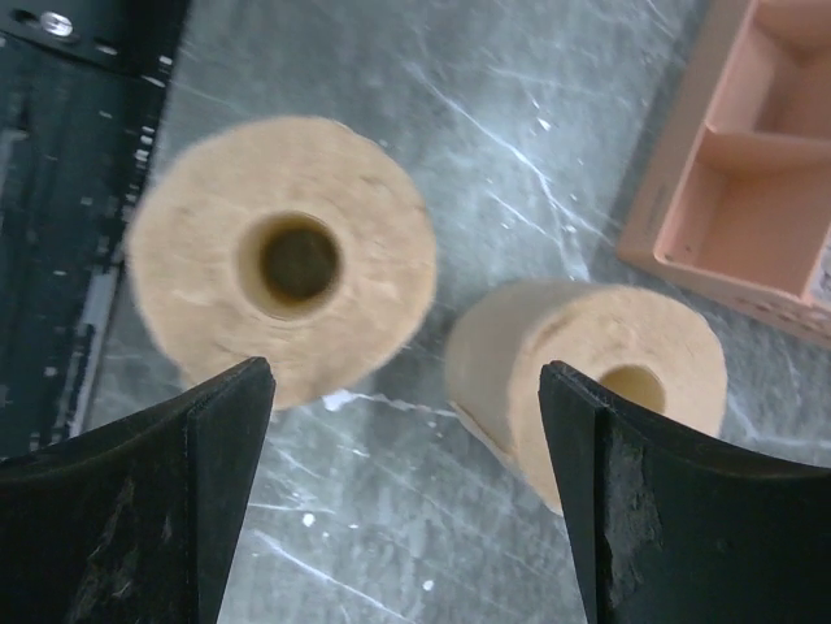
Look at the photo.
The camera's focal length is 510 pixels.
If the photo were rotated 180 degrees, which side of the tan-brown paper roll at 632,338 would the tan paper towel roll at 290,252 be on, left or right? Answer: Right.
If a robot misplaced the tan-brown paper roll at 632,338 onto the tan paper towel roll at 290,252's location, which direction in the image fixes it, left or right? Answer: Right.
